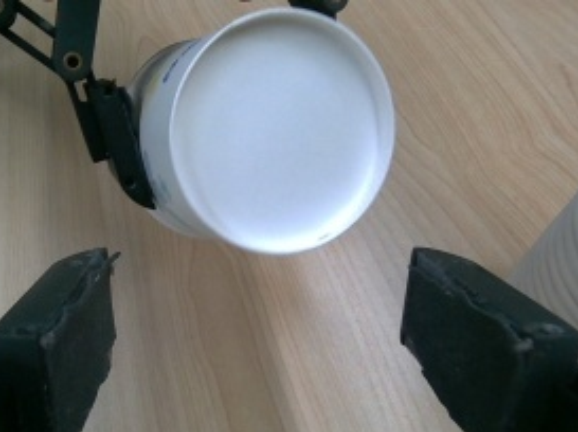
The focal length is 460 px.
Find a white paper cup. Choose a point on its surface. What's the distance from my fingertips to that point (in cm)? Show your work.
Where the fingertips would meet: pixel (257, 280), depth: about 11.2 cm
White paper cup: pixel (263, 106), depth: about 11.0 cm
Ahead = object depth - fingertip depth = 11.0 - 11.2 = -0.2 cm
Right of the fingertips: about 0.1 cm
Down from the fingertips: about -4.2 cm
Distance = sqrt(ahead^2 + right^2 + down^2) = sqrt((-0.2)^2 + 0.1^2 + (-4.2)^2) = 4.2 cm
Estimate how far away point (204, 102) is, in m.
0.11
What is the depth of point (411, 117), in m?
0.26
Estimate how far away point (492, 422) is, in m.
0.07
